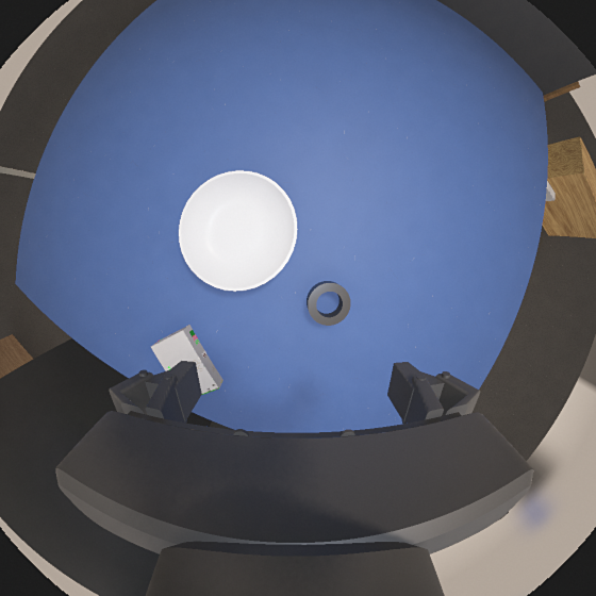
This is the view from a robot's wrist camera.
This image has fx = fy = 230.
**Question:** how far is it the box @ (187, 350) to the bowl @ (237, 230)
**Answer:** The 3D distance between the box @ (187, 350) and the bowl @ (237, 230) comes to 16.4 cm.

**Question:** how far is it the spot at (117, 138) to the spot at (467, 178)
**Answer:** The 3D distance between the spot at (117, 138) and the spot at (467, 178) comes to 55.6 cm.

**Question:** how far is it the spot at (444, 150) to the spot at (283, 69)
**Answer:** The 3D distance between the spot at (444, 150) and the spot at (283, 69) comes to 26.9 cm.

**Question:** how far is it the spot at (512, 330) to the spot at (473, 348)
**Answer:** The 3D distance between the spot at (512, 330) and the spot at (473, 348) comes to 144.1 cm.

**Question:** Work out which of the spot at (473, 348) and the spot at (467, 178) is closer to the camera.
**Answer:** Depth-wise, of the spot at (473, 348) and the spot at (467, 178), the nearer is the spot at (467, 178).

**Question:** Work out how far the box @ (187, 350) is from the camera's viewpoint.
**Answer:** The image puts the box @ (187, 350) at a depth of 27.2 cm.

